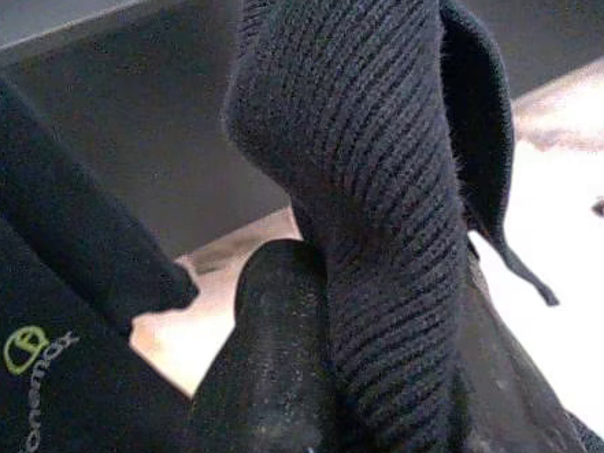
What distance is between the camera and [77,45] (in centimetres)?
42.1

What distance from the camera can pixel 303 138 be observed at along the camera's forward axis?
6.1cm

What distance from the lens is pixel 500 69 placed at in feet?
0.263

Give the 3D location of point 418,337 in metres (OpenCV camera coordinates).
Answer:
(0.012, 0.011, 0.056)

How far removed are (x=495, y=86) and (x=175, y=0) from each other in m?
0.407

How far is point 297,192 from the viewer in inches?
2.64

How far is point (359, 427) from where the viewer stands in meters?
0.058

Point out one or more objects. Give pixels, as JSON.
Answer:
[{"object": "black garment", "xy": [0, 353]}]

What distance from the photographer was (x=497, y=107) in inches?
3.36

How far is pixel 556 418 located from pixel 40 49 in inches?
17.28

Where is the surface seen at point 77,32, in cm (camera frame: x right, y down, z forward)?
(-16.5, -14.3, 41.4)

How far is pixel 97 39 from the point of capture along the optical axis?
426 mm

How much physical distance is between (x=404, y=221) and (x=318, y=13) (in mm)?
23

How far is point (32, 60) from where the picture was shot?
0.412 meters
